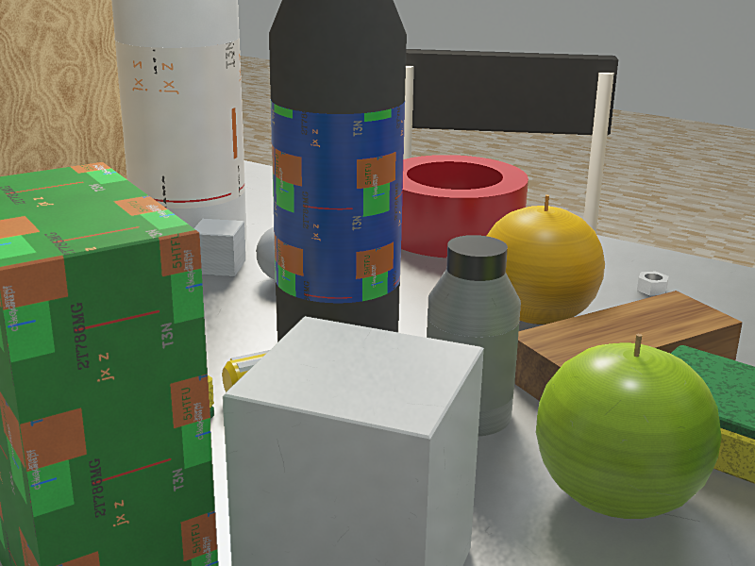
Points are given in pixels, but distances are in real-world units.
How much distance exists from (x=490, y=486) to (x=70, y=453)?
0.218 meters

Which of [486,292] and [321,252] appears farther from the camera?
[321,252]

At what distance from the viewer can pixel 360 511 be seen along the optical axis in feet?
1.141

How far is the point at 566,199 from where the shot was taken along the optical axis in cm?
378.5

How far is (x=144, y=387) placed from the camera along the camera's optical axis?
0.328m

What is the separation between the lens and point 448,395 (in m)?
0.351

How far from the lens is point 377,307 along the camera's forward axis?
57.6 cm

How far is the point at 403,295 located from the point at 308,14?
0.228 metres

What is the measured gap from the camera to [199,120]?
69.3cm

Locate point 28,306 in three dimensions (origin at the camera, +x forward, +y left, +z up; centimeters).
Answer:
(29.6, 10.5, -0.7)

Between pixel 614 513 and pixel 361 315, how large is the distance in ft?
0.654

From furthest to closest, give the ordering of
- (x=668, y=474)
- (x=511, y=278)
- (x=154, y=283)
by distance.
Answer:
(x=511, y=278) → (x=668, y=474) → (x=154, y=283)

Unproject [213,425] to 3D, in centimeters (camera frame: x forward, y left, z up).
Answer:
(51.6, 8.6, -7.5)

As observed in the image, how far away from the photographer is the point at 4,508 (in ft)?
1.223

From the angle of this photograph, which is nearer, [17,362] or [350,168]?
[17,362]

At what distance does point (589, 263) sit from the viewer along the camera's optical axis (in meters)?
0.602

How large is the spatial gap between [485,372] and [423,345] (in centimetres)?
11.6
